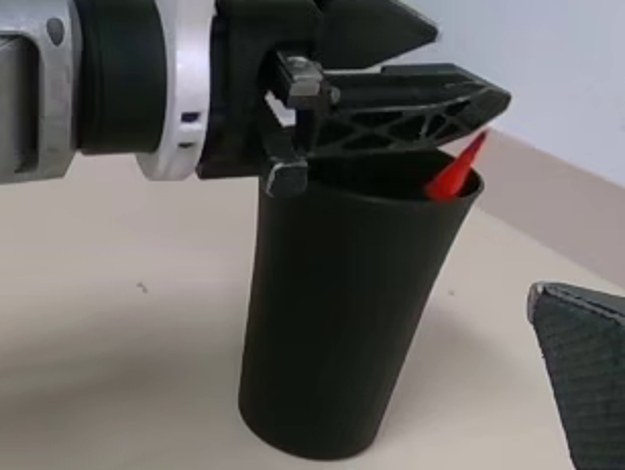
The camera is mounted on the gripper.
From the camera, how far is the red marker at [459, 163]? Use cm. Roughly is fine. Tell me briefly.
29 cm, roughly.
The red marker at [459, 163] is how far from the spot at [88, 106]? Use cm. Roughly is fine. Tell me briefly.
Around 13 cm.
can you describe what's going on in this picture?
a black tapered cup stands on a pale surface, with something red and pointed poking out of the top. a black, white and silver robot gripper reaches in from the upper left, right by the cup's rim. there's also a dark piece at the right edge, probably part of the gripper holding the camera.
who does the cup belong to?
can't tell from the photo
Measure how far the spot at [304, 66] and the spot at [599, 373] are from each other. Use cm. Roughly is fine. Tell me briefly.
roughly 15 cm
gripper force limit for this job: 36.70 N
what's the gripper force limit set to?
36.70 N
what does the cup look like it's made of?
it looks like it's made of plastic.
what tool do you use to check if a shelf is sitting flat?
a spirit level
